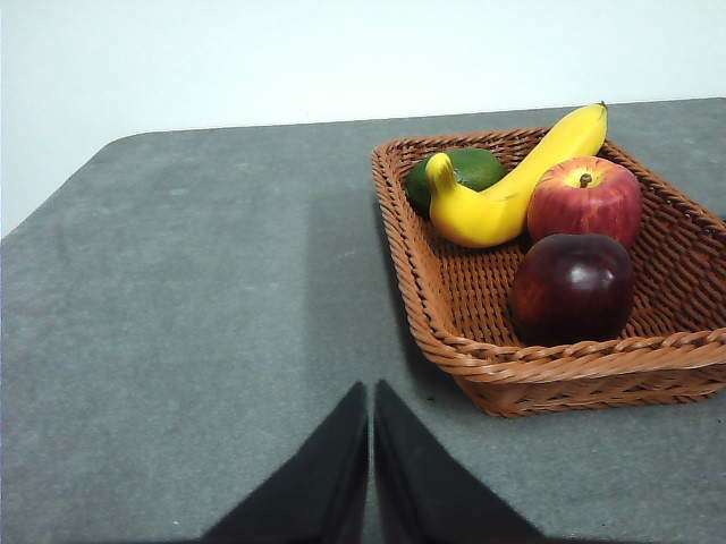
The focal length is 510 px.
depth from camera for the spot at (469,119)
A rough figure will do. 0.70 metres.
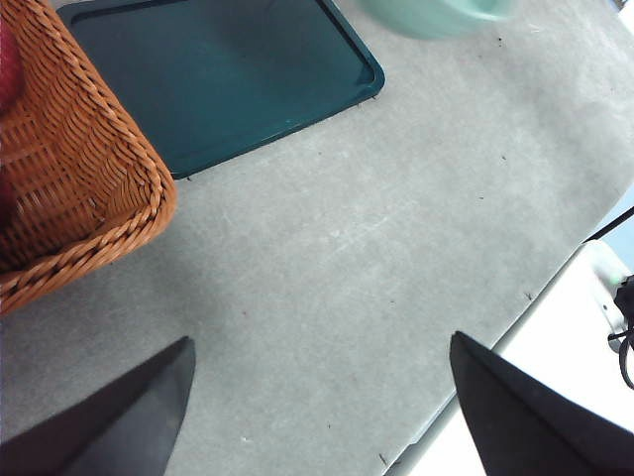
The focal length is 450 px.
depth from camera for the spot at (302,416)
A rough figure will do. 0.31 metres.
